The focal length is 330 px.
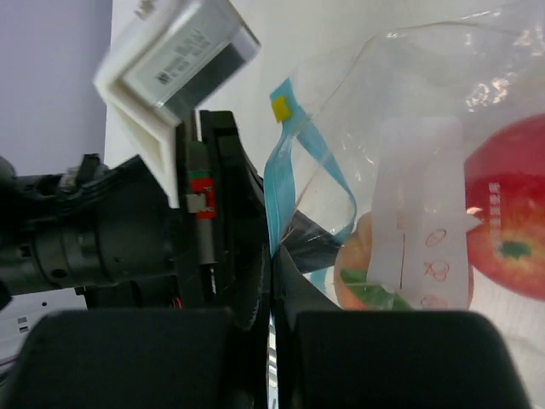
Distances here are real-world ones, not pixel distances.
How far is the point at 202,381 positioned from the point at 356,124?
0.998ft

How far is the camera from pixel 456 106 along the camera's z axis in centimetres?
26.8

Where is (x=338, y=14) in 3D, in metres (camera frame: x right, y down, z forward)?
(0.065, -0.201, 0.342)

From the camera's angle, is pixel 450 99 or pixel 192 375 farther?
pixel 450 99

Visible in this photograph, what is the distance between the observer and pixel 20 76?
1.897 ft

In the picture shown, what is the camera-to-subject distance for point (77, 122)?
0.665m

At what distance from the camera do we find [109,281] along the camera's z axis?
0.517 feet

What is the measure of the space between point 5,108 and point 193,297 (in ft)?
2.096

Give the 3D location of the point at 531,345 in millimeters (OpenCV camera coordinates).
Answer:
(200, 107, 257)

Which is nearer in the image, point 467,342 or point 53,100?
point 467,342

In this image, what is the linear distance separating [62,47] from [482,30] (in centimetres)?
68.3

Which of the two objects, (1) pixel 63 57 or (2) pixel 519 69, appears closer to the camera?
(2) pixel 519 69

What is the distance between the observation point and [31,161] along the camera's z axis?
2.045ft

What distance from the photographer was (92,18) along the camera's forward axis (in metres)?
0.638

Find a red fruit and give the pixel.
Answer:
(511,247)

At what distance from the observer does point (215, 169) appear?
131 mm

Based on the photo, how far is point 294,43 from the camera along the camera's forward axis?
0.377 m
